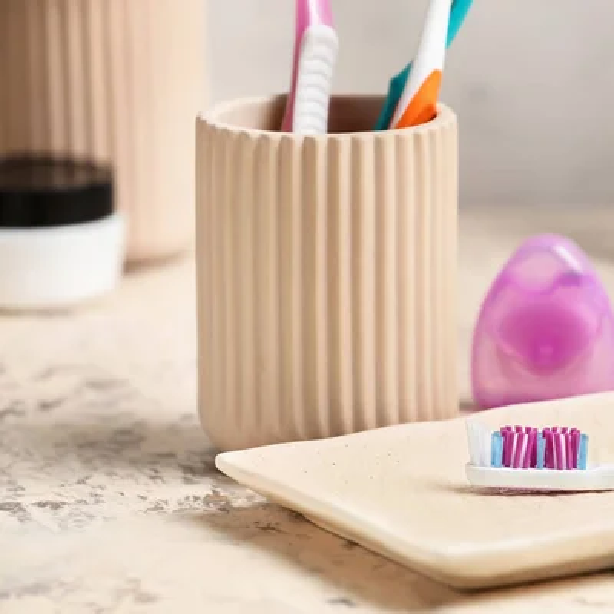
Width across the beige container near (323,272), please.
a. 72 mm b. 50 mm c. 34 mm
a.
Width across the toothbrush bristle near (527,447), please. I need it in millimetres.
11 mm
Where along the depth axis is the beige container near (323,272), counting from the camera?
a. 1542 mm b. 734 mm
b.
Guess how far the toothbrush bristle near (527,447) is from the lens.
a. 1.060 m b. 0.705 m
b.
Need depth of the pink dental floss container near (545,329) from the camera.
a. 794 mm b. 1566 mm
a.
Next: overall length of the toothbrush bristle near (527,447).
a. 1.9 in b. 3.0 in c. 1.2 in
c.
